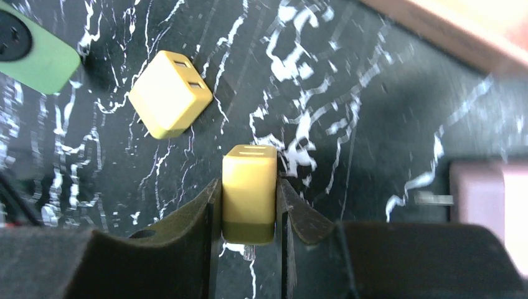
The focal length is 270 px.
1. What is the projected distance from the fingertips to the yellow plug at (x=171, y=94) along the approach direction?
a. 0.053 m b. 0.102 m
a
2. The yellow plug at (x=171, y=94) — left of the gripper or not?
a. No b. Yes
b
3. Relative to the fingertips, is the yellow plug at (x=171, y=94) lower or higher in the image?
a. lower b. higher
b
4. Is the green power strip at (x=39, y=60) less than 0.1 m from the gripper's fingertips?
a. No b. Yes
a
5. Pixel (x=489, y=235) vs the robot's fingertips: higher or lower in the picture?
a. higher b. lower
b
